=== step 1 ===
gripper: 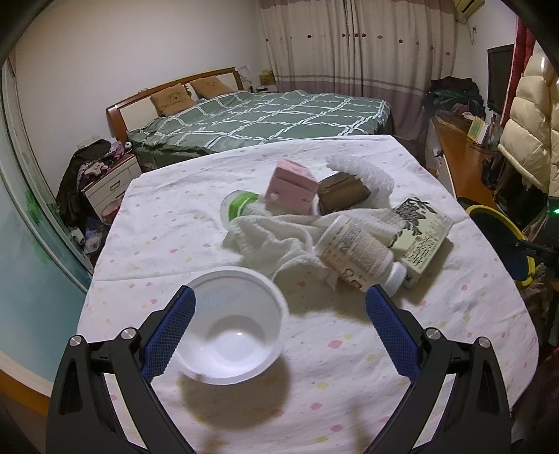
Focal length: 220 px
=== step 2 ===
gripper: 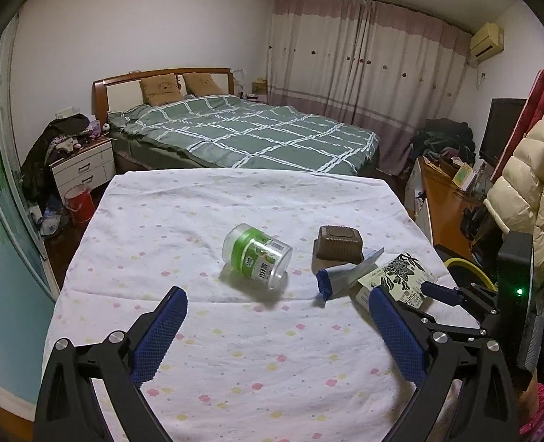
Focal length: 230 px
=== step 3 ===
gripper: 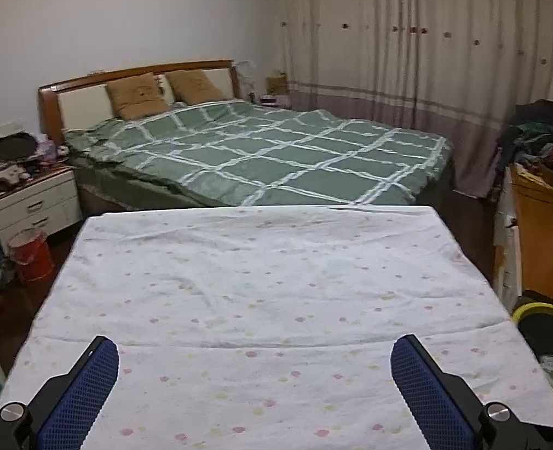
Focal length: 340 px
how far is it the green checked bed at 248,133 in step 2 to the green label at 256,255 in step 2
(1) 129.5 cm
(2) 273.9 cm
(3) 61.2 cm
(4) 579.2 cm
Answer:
(1) 129.5 cm
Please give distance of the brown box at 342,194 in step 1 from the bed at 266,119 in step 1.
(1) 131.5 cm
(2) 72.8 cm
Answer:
(1) 131.5 cm
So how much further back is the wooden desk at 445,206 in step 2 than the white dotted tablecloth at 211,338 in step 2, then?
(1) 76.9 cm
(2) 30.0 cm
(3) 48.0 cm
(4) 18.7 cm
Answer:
(1) 76.9 cm
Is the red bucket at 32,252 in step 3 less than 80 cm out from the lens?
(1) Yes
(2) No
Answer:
(2) No
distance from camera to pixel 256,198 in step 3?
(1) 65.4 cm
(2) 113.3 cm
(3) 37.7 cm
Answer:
(2) 113.3 cm
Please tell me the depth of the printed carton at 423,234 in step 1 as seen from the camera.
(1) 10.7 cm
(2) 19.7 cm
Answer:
(2) 19.7 cm
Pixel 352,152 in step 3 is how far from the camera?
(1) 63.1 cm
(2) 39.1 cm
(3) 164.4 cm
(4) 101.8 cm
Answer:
(3) 164.4 cm
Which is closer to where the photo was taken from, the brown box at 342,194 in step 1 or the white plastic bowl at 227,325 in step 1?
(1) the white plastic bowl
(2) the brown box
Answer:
(1) the white plastic bowl
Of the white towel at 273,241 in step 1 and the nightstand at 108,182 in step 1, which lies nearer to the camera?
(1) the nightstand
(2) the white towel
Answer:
(2) the white towel
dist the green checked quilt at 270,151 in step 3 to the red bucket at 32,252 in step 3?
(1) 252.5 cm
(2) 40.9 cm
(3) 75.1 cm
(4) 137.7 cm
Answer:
(4) 137.7 cm
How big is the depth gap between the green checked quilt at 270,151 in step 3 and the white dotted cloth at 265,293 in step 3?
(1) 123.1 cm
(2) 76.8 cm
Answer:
(1) 123.1 cm
